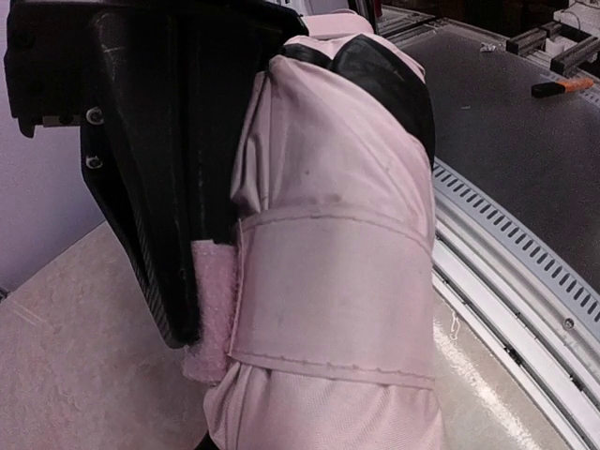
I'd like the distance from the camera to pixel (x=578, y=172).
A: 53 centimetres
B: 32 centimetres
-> B
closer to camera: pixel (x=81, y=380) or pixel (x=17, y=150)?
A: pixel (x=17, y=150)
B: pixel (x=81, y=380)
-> B
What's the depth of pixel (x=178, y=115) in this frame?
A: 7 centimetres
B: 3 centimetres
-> A
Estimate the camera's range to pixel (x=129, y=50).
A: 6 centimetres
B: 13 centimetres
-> A
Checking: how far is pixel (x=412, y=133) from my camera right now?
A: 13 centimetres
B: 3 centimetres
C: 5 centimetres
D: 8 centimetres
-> D
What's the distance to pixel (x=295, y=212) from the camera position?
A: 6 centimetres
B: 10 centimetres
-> A
